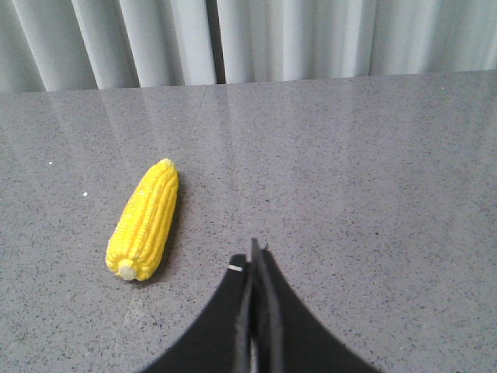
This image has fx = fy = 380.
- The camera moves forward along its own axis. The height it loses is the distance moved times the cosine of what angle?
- 53 deg.
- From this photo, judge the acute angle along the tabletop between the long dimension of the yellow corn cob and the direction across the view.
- 86 deg.
